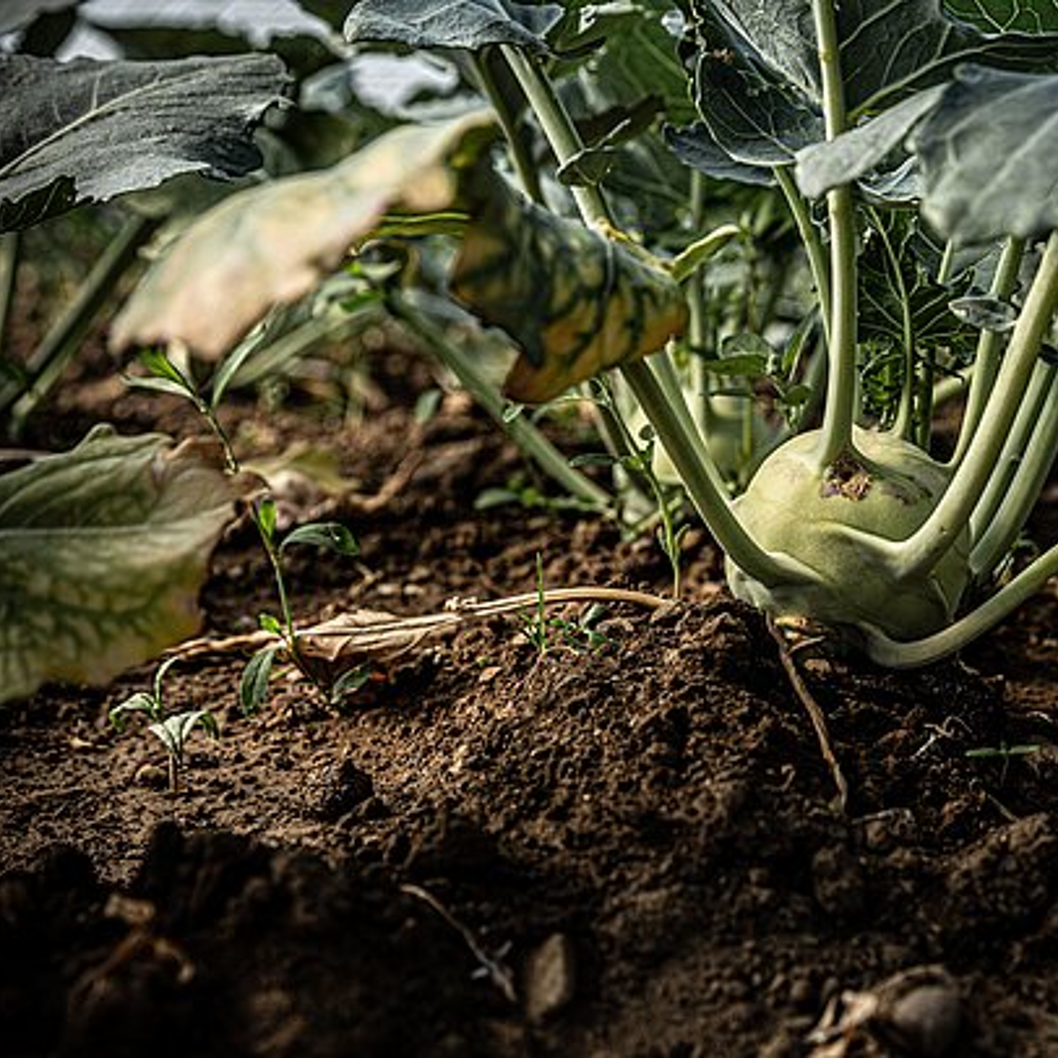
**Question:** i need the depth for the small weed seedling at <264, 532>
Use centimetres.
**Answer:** That's 72.6 centimetres.

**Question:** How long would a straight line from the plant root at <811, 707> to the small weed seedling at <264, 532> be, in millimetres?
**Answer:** About 190 millimetres, straight-line.

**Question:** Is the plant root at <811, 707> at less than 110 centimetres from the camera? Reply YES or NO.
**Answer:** YES

